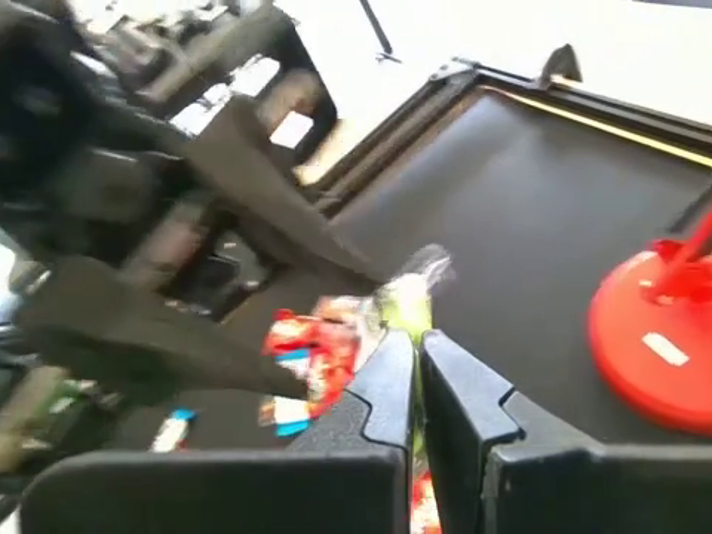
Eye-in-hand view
Prompt: Which is nearest the camera out of the point at column 574, row 184 and the point at column 534, row 341? Reply in plain English.
Response: Between the point at column 534, row 341 and the point at column 574, row 184, the nearer to the camera turns out to be the point at column 534, row 341.

Prompt: Estimate how far from the lens the point at column 488, row 254 is. Reply in plain English.
Response: The distance from the camera to the point at column 488, row 254 is 20 inches.

Prompt: From where the camera stands, is the point at column 668, row 34 or the point at column 591, row 187 closer? Reply in plain English.
Response: Between the point at column 668, row 34 and the point at column 591, row 187, the one closer to the camera is the point at column 591, row 187.

Prompt: Tell me the distance between the point at column 668, row 34 and the point at column 591, row 187. Reply in plain English.
Response: The vector from the point at column 668, row 34 to the point at column 591, row 187 has a length of 69 inches.

Prompt: What's the camera's distance to the point at column 571, row 245? Reply in plain English.
Response: The point at column 571, row 245 is at a depth of 18 inches.

Prompt: the depth at the point at column 660, row 295? Reply in plain English.
Response: The point at column 660, row 295 lies at roughly 12 inches from the camera.

Prompt: How far is the point at column 488, row 254 to the point at column 571, row 245? Reply in plain English.
Response: Taking depth into account, the point at column 488, row 254 and the point at column 571, row 245 are 3 inches apart.

